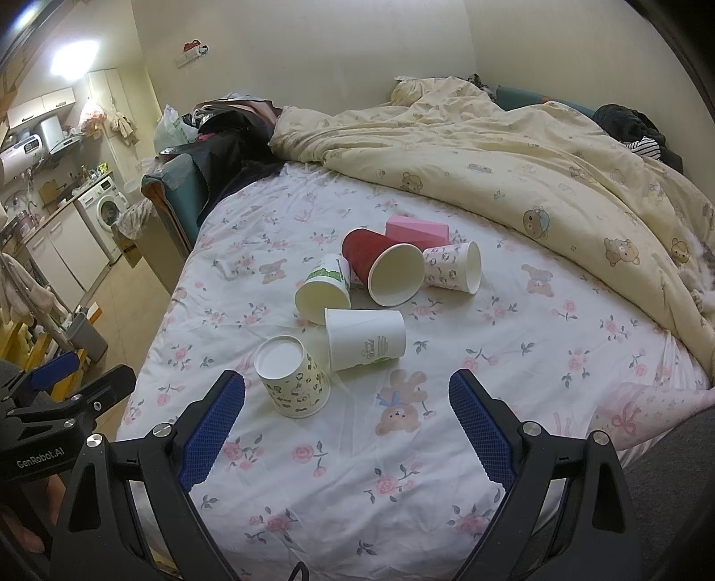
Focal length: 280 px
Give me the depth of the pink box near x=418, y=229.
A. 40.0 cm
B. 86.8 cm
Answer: A
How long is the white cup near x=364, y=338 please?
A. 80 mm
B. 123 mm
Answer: A
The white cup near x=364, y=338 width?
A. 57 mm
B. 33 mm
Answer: A
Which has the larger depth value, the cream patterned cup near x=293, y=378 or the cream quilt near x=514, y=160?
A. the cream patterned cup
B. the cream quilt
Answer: B
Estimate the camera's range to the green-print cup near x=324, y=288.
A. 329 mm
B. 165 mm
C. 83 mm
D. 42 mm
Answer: A
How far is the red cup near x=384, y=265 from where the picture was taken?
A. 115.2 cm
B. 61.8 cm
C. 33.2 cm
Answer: C
